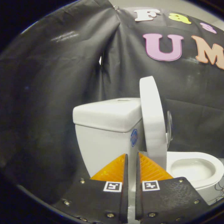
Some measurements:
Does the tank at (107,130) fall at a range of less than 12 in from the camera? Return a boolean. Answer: true
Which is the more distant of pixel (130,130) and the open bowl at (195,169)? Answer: the open bowl at (195,169)
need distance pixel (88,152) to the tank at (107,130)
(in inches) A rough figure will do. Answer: 4 in
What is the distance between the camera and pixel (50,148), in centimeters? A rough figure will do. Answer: 46 cm
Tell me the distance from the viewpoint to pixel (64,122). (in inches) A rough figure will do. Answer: 20 in
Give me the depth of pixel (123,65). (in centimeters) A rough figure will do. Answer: 69 cm
